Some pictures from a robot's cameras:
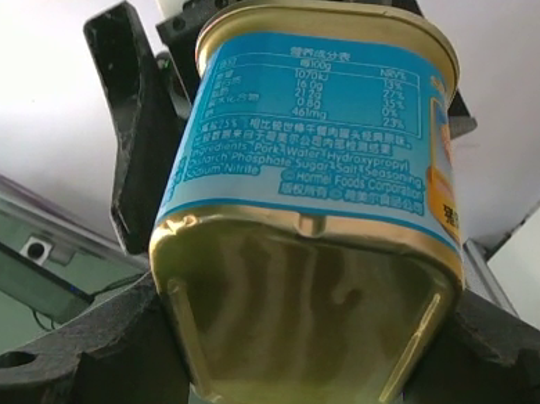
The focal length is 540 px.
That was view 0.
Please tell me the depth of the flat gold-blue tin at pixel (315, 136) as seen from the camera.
About 8.7 cm.
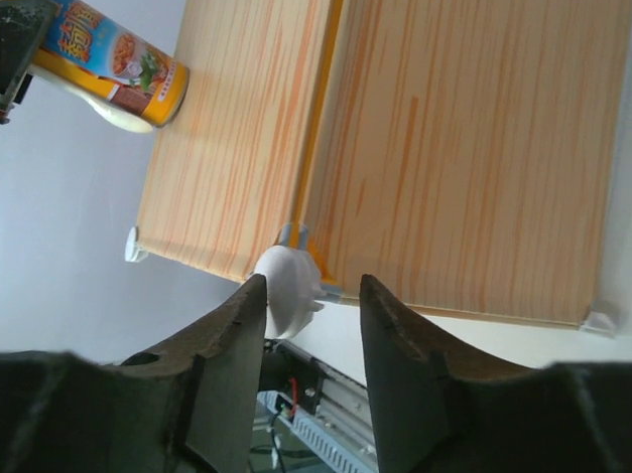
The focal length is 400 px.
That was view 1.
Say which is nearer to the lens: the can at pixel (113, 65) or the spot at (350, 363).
The can at pixel (113, 65).
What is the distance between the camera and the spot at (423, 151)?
About 19.5 cm.
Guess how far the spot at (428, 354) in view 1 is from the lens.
About 7.6 cm.
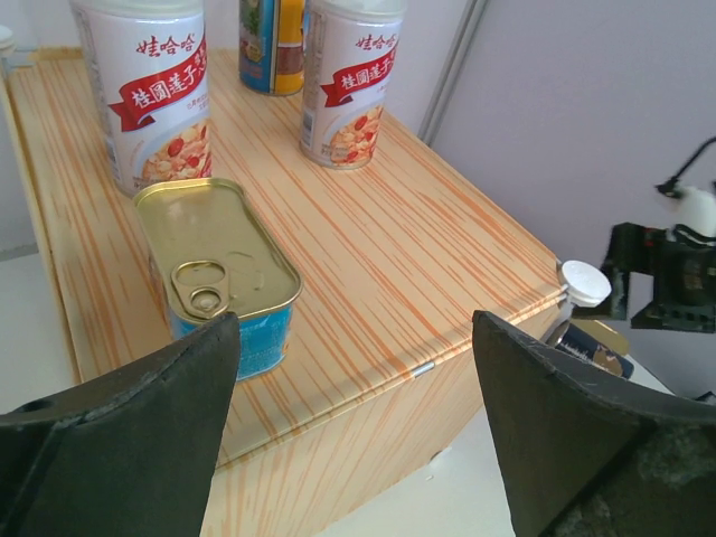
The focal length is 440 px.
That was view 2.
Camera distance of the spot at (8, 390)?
About 46.3 cm.
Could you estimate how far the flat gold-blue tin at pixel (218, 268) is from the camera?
About 18.9 cm.
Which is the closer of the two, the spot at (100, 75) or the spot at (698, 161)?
The spot at (100, 75).
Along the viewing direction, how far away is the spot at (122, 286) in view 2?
About 22.9 cm.
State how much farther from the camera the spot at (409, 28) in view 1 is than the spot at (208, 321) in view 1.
About 8.5 cm.
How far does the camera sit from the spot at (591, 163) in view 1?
About 30.0 cm.
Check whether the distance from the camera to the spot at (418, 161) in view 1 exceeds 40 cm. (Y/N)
N.
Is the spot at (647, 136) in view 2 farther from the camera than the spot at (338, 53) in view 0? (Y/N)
Y.
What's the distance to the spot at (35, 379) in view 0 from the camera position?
About 6.1 cm.
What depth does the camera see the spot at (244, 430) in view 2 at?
About 18.6 cm.
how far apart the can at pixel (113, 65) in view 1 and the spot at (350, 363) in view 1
About 46.1 cm.
